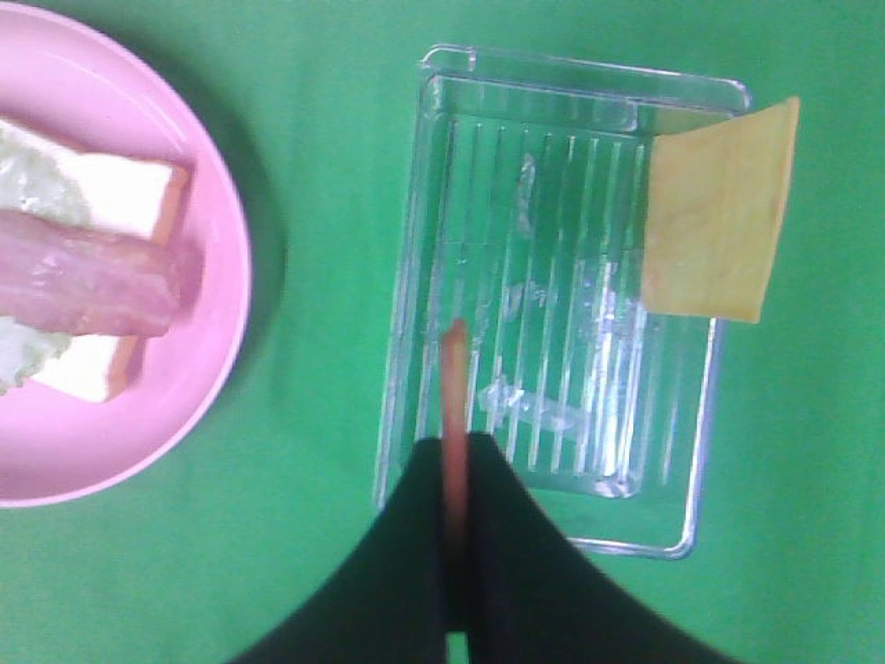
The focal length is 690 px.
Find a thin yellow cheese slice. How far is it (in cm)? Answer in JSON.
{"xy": [716, 176], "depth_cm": 28.3}
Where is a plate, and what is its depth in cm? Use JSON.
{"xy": [72, 83], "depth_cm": 29.9}
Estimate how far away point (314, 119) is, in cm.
31.4
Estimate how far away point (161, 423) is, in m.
0.308
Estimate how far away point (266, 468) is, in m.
0.327
